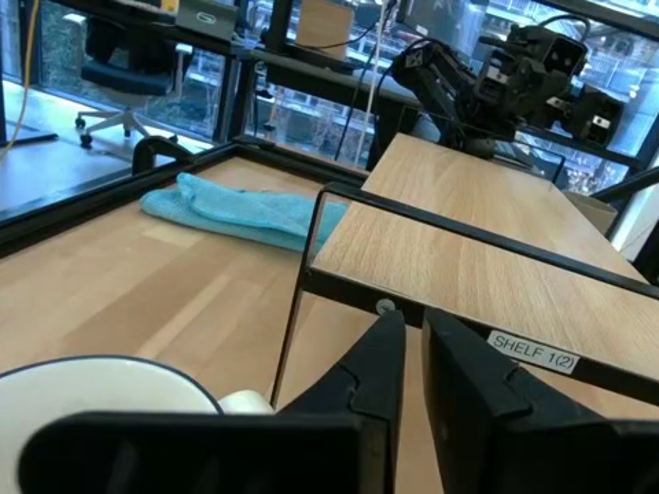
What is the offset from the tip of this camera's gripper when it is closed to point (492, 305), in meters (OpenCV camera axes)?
(0.048, 0.004, 0.075)

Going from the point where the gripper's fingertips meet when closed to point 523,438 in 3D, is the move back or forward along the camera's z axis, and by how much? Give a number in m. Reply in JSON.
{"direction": "back", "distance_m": 0.059}

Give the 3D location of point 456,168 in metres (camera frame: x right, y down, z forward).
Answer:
(0.126, -0.078, 0.431)

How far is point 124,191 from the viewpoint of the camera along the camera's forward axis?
51.6 centimetres

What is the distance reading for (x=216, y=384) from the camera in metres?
0.305

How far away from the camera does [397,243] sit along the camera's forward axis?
0.216 m

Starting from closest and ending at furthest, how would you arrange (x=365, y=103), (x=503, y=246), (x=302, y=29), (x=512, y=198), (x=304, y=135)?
(x=503, y=246) → (x=512, y=198) → (x=365, y=103) → (x=302, y=29) → (x=304, y=135)

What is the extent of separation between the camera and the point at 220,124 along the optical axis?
349.0cm

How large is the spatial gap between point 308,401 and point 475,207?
288 millimetres

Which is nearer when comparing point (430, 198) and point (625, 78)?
point (430, 198)

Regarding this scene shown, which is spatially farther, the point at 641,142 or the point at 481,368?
the point at 641,142

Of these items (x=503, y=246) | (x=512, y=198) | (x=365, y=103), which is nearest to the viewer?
(x=503, y=246)

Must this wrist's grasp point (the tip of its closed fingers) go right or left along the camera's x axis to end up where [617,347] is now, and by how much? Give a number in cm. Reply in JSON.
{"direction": "right", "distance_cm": 10.2}

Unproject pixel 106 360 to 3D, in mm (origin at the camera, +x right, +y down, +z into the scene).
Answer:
(-76, 39, 160)

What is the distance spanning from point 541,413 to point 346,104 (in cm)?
112.7

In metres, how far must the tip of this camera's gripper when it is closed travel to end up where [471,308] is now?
0.078

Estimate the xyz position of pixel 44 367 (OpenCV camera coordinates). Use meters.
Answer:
(-0.091, 0.039, 0.152)

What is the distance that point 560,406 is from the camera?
5.7cm

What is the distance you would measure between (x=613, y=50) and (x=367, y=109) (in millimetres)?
2649

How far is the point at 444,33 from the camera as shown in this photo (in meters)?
1.053

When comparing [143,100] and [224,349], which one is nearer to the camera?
[224,349]

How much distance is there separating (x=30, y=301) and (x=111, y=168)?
2967 millimetres

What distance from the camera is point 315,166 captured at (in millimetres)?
804

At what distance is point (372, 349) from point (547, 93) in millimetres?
492

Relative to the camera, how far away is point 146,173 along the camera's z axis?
0.568 m

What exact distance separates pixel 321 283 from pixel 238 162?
2.021 ft

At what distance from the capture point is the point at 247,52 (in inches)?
70.71
